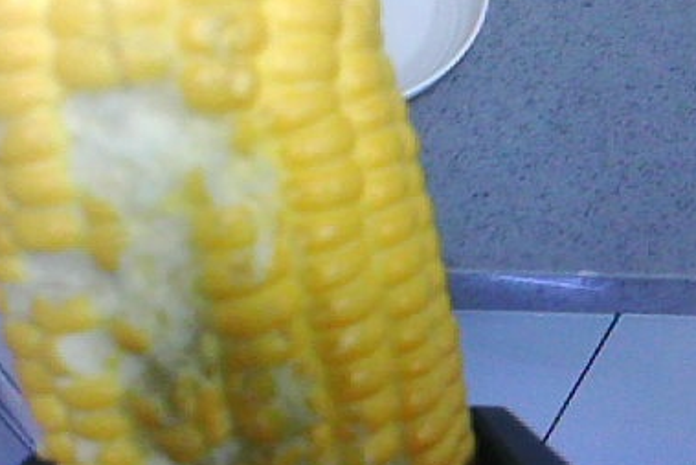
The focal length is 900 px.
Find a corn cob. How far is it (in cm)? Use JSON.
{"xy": [184, 138], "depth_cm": 8.9}
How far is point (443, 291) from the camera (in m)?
0.107
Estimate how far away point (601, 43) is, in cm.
55.1
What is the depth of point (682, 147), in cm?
50.9
